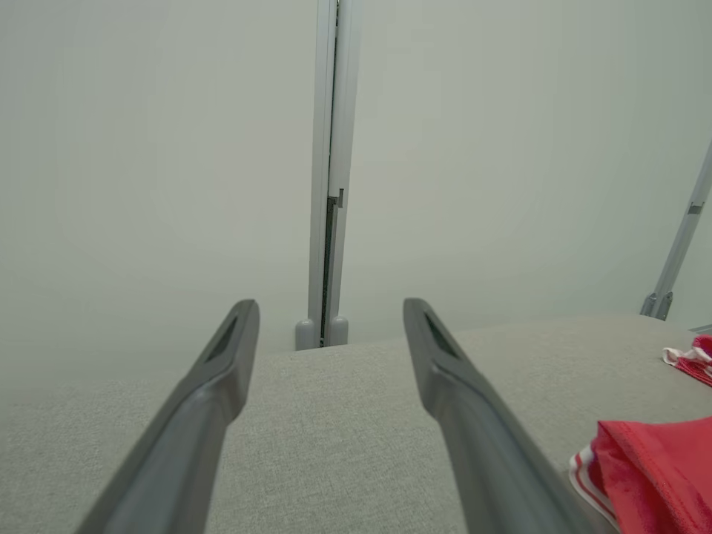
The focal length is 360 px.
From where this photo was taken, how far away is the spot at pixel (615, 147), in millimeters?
851
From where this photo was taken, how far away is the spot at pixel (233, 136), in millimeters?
585
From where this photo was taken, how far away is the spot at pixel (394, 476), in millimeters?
248
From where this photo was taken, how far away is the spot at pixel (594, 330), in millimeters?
535
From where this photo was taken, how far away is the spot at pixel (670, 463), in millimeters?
218
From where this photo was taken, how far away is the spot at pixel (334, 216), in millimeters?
693
